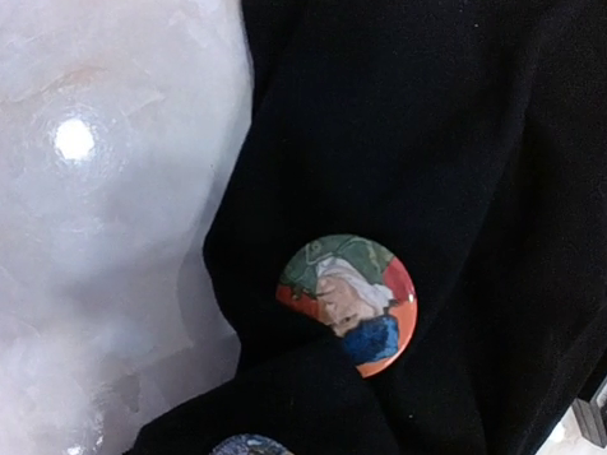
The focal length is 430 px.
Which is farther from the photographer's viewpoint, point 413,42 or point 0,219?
point 413,42

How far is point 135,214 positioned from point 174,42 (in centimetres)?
5.5

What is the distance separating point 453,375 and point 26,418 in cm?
15.0

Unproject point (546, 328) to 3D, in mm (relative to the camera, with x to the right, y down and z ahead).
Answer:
(108, 43, 176)

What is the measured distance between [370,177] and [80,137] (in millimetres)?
88

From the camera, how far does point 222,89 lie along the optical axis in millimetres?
136

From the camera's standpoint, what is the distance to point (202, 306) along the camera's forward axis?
0.461 feet

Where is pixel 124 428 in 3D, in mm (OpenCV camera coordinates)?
(-61, 69, 134)

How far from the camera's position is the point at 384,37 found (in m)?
0.142

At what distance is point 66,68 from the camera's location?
117 millimetres

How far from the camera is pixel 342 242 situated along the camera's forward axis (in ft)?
0.425

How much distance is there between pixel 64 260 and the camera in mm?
122

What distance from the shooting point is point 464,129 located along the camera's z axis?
0.143 meters

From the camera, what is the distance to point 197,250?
0.138m

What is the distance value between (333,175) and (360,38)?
1.92 inches

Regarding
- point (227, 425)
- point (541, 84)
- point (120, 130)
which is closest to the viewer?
point (227, 425)

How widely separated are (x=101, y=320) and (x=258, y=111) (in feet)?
0.270

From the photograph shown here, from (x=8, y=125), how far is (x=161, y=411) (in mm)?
105

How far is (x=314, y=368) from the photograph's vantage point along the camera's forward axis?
4.40 inches

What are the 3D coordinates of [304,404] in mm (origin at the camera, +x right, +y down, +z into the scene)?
(1, 45, 107)

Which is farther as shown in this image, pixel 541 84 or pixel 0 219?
pixel 541 84

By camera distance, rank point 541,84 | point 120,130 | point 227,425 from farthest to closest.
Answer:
point 541,84
point 120,130
point 227,425
